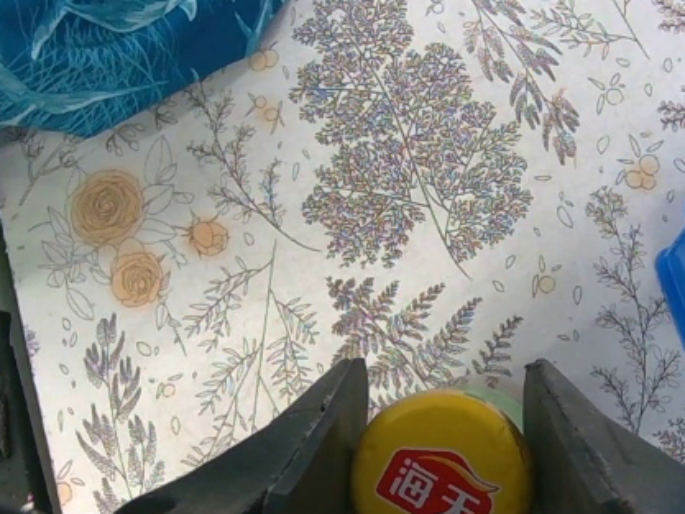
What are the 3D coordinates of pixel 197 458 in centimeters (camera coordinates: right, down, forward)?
(-6.4, 9.1, 32.8)

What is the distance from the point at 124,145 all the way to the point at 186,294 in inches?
3.39

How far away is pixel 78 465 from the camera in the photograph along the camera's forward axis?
34.2cm

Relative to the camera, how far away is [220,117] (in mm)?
366

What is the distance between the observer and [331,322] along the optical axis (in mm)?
327

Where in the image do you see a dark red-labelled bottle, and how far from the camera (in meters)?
(441, 485), 0.117 meters

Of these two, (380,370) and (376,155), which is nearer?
(380,370)

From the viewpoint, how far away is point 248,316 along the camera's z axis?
13.31 inches

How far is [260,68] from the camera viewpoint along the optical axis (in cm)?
36.8

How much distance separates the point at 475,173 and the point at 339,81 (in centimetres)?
8.3

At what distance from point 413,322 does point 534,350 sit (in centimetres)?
5.5

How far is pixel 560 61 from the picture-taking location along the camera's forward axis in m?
0.329

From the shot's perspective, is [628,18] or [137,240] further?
[137,240]

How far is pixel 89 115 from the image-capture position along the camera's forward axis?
0.330 metres

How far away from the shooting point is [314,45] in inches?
14.31

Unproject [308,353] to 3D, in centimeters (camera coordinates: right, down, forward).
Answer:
(-1.4, 4.4, 32.7)

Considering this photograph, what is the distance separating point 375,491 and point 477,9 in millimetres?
285

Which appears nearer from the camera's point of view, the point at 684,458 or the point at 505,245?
the point at 684,458
